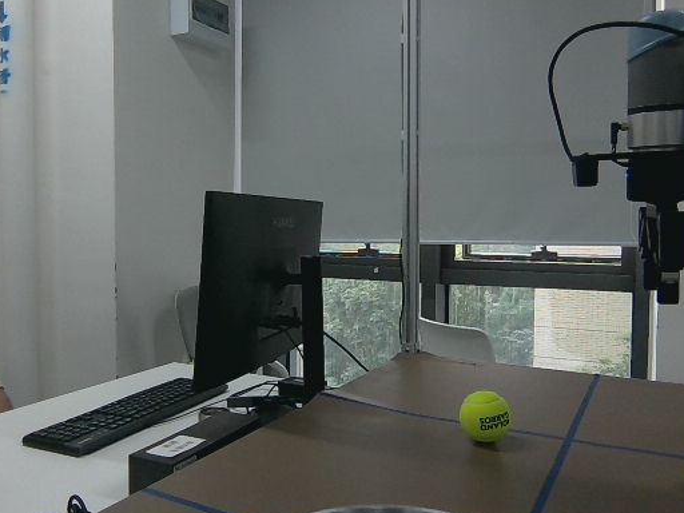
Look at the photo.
Which is the far one, the spot at [122, 79] or the spot at [664, 410]? Return JSON.
Answer:
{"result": "spot at [122, 79]"}
Depth to the spot at [521, 207], please. (Unit: metres) Roughly is fine. Return JSON.
Answer:
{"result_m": 2.1}
Identify the one closer to the camera: the spot at [210, 398] or the spot at [166, 20]. Return JSON.
Answer:
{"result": "spot at [210, 398]"}
What's the distance to the spot at [140, 47] from the camera position in metres? Roughly is fine. Return JSON.
Answer:
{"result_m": 2.1}
From this vantage point, how far off is the spot at [66, 159] in metres? Roughly is fine. Return JSON.
Answer:
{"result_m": 2.1}
What is the true 3D distance from the spot at [140, 47] to the spot at [66, 159] in metres? Roughly is fine. Return JSON.
Answer:
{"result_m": 0.5}
